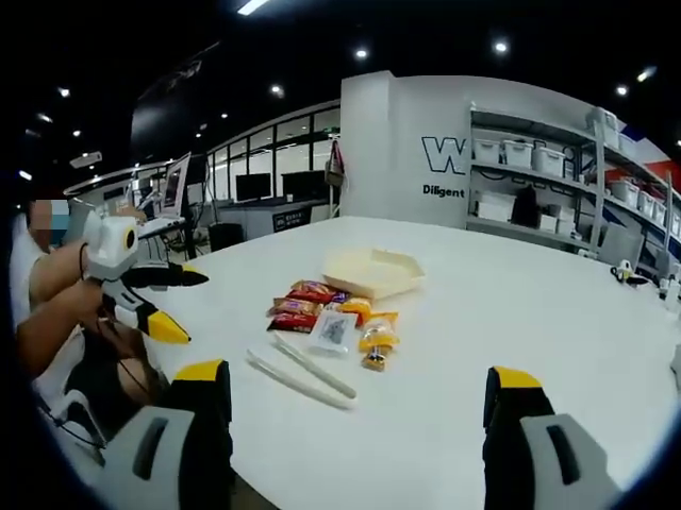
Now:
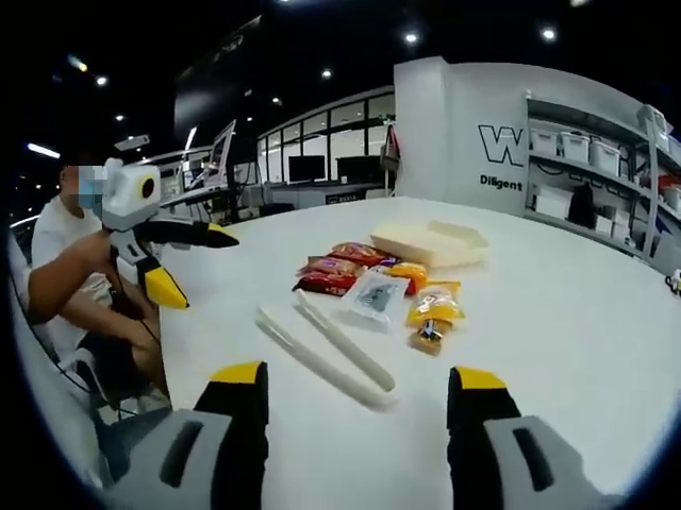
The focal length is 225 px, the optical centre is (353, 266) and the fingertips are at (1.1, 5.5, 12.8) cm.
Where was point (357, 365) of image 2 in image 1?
[328, 384]
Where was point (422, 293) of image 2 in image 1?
[368, 325]
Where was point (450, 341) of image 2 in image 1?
[391, 360]
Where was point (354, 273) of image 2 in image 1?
[314, 312]
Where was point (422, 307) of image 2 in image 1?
[368, 338]
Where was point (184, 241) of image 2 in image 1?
[162, 283]
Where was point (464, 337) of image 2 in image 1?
[401, 357]
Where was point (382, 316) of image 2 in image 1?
[340, 347]
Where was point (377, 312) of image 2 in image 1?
[336, 345]
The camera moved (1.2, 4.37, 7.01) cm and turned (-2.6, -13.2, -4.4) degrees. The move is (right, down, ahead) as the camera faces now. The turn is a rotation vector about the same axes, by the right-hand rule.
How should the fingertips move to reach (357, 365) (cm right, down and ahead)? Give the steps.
In image 1: (328, 384)
Lens distortion: too large to triangulate
Depth ≈ 15.5 cm
Right of the camera ≈ 0.3 cm
Down from the camera ≈ 7.3 cm
From the fingertips = (right, down, depth) - fingertips = (0.3, 7.3, 15.5) - (1.1, 5.5, 12.8) = (-0.8, 1.8, 2.7) cm
Would closing now pinch that exact spot? no
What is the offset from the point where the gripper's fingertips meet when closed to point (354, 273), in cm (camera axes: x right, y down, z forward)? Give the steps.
In image 1: (314, 312)
Lens distortion: small
Corrected for the turn = (314, 312) rotated by (2.6, 13.2, 4.4) degrees = (363, 300)
Shift in y = 300 - 273 = 27 px
Pixels from centre = 300 - 266 = 34 px
Depth = (focal length × move down - pixels from centre × move ahead) / shift = (225 × 4.37 - 34 × 7.01) / 27 = (983.25 - 238.34) / 27 = 744.91 / 27 = 27.6 cm
Right of the camera = (x - centre x) × depth / focal length = (354 - 353) × 27.6 / 225 = 0.1 cm
Down from the camera = (y - centre y) × depth / focal length = (273 - 266) × 27.6 / 225 = 0.9 cm
From the fingertips = (right, down, depth) - fingertips = (0.1, 0.9, 27.6) - (1.1, 5.5, 12.8) = (-1.0, -4.6, 14.8) cm
Would closing now pinch that exact spot? no
